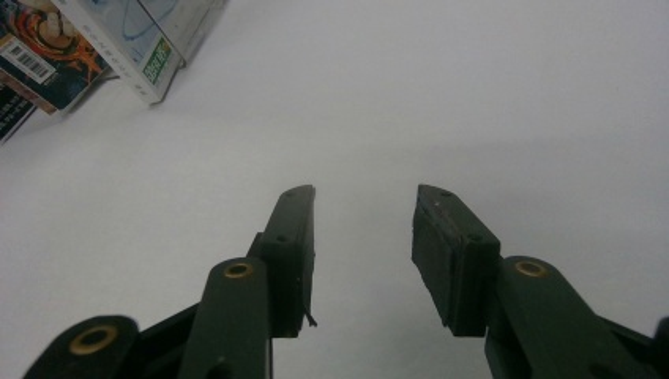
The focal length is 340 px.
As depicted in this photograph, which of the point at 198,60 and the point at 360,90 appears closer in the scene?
the point at 360,90

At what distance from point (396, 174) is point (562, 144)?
0.08m

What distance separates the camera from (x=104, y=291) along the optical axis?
0.637 ft

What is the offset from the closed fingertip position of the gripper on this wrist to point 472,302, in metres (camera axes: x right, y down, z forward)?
(0.021, 0.018, -0.038)

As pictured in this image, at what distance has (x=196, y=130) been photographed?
0.25 metres

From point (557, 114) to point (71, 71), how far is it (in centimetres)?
40.2

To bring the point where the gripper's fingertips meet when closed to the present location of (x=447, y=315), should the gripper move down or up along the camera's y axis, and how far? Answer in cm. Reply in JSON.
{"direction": "down", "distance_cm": 2.2}

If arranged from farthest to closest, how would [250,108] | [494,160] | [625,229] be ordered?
[250,108] → [494,160] → [625,229]

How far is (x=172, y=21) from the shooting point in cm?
29.5

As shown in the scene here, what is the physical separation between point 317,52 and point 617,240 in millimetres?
213

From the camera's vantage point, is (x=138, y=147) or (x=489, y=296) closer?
(x=489, y=296)

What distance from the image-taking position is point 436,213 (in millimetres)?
87

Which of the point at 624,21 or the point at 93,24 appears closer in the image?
the point at 624,21

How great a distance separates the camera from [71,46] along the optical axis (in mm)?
324

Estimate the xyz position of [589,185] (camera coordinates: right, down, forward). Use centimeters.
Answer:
(10.7, -0.2, 14.3)

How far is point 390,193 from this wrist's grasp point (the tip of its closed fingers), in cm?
6.2

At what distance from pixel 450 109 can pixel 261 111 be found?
126mm

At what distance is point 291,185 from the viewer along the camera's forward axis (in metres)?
0.19

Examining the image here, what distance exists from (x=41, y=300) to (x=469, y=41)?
0.30 meters

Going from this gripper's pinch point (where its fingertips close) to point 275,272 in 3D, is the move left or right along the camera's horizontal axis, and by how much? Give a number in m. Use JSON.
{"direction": "left", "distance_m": 0.021}

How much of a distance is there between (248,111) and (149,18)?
0.12m

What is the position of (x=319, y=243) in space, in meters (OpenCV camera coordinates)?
(-0.007, 0.026, 0.168)

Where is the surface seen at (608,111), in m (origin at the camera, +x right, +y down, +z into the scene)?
(0.127, -0.036, 0.158)

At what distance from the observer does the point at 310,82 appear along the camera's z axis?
0.24m

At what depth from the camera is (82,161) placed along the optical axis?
0.915ft

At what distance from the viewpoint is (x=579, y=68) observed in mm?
175

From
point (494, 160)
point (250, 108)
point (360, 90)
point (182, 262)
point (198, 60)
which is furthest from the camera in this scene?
point (198, 60)
